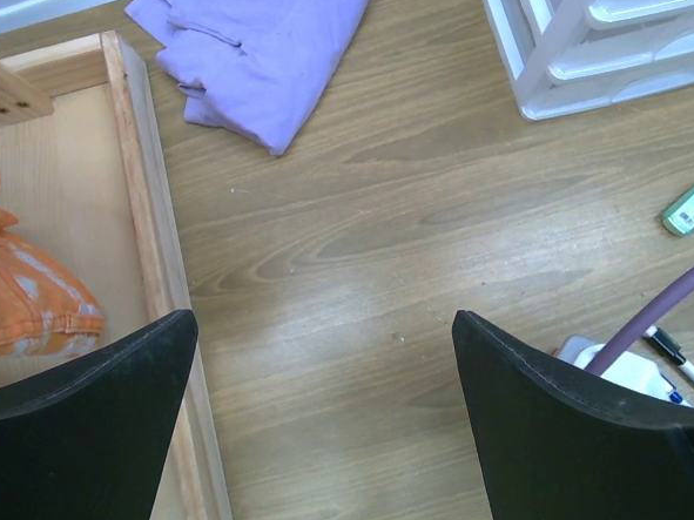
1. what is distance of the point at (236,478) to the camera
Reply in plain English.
Close to 38.6 cm.
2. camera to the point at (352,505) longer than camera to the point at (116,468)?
yes
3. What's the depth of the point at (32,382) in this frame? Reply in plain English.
8.9 cm, roughly.
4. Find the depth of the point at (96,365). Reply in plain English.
Maybe 9.6 cm.
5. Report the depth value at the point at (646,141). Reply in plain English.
That's 41.1 cm.
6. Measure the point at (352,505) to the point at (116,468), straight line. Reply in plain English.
Estimated: 32.5 cm.
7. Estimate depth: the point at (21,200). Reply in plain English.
Its depth is about 42.7 cm.
